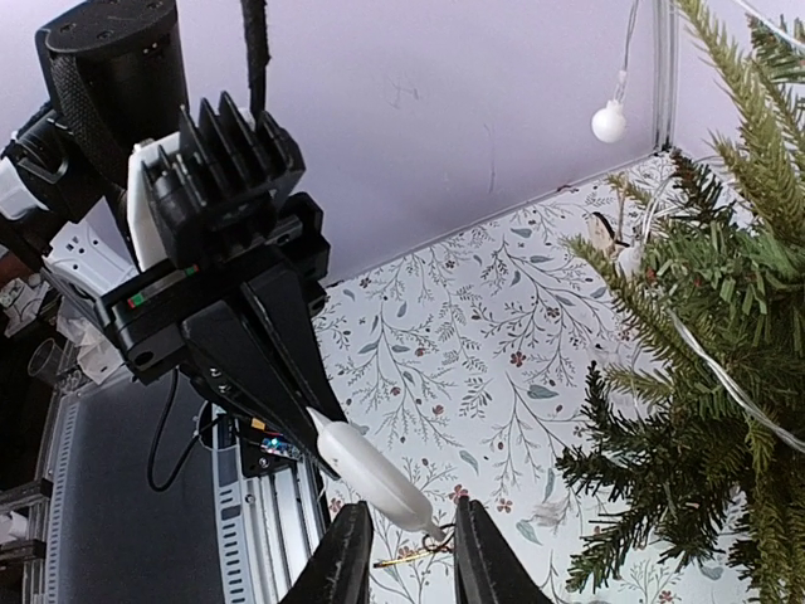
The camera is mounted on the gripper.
quick check: the tree @ (720, 269) left or right of the tool tip
=> right
quick check: the small white bulb @ (608, 120) left or right of the tool tip
=> right
Along the gripper's axis, how far is the tree @ (720, 269) ahead of the jaws?
=> about 2.4 cm
Range to the small white bulb @ (608, 120)?
=> about 15.5 cm
